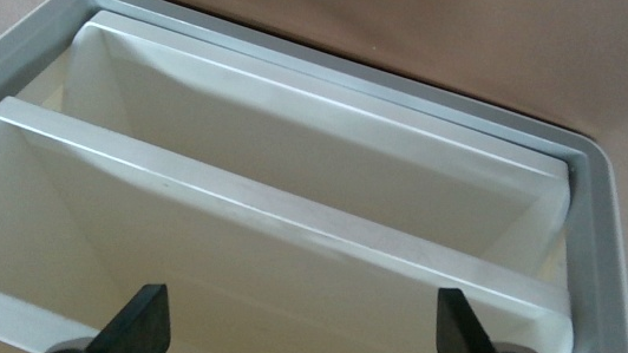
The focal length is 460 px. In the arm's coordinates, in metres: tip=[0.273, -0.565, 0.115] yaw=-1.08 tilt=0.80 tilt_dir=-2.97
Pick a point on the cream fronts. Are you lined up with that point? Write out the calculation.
Cream fronts: pixel (303, 206)
Going straight down, the gripper lands at: (329, 234)
Gap right in the picture ~ -0.013 m
Gap up in the picture ~ 0.006 m
Picture right, in the arm's axes = (cos(yaw), sin(yaw)) = (cos(-1.08), sin(-1.08)) = (0.471, -0.882)
Picture up, in the arm's axes = (-sin(yaw), cos(yaw)) = (0.882, 0.471)
Move = gap right * picture right + gap up * picture up = -0.013 * (0.471, -0.882) + 0.006 * (0.882, 0.471) = (-0.001, 0.014) m
New position = tip + move = (0.273, -0.565) + (-0.001, 0.014) = (0.272, -0.551) m
Length of the move = sqrt((-0.001)**2 + 0.014**2) = 0.014 m
Lined up (within 0.02 m)? 0.014 < 0.02, so yes
